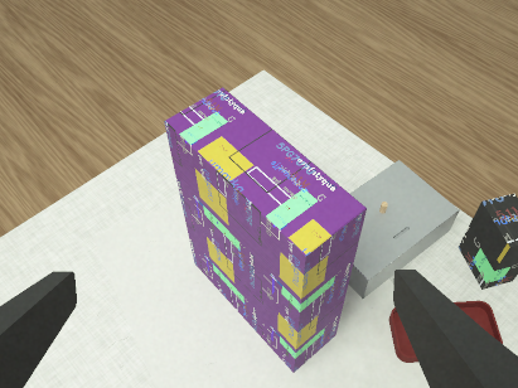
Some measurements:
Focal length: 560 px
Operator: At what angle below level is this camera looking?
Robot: Around 54 degrees
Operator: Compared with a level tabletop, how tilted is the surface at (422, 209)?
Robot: Around 0 degrees
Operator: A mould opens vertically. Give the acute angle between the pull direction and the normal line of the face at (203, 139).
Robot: Around 0 degrees
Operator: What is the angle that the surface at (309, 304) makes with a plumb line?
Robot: Around 0 degrees
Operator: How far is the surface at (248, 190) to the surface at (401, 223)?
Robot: Around 27.2 cm
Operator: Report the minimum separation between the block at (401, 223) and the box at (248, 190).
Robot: Around 5.2 cm
